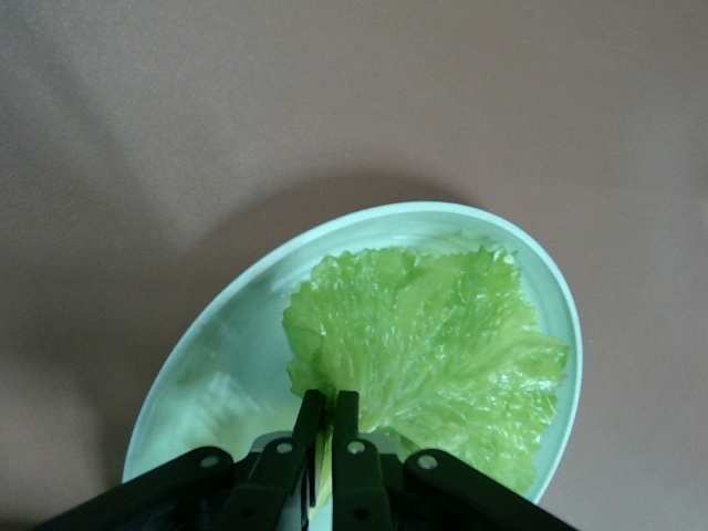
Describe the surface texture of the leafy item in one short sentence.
It is wrinkled and shiny, with visible veins and ruffled edges.
please estimate depth for the point at column 308, row 410
In mm, please. Answer in a sentence.
I'd estimate 144 millimeters.
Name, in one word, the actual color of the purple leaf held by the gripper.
Green
Tell me the distance from the viewpoint to the leaf seen at column 430, row 349. In mm, please. Tell me briefly.
About 156 millimeters.
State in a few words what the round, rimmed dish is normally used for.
Holding or serving food
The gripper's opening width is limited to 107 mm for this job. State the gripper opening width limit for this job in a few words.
107 mm
